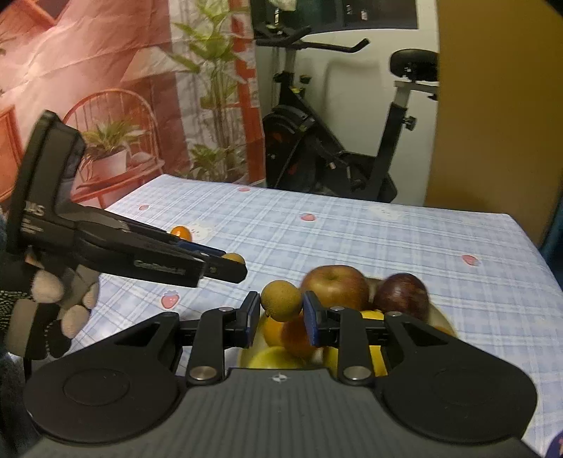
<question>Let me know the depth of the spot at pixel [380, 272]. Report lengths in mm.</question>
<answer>305 millimeters</answer>
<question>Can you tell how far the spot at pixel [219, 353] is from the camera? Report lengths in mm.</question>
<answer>66 millimeters</answer>
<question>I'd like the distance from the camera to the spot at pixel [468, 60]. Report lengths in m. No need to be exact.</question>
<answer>0.33 meters</answer>
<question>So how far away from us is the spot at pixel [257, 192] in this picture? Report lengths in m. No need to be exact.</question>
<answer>0.53 meters</answer>
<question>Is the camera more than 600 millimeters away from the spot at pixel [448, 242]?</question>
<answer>No</answer>
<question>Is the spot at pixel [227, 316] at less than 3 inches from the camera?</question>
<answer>No</answer>
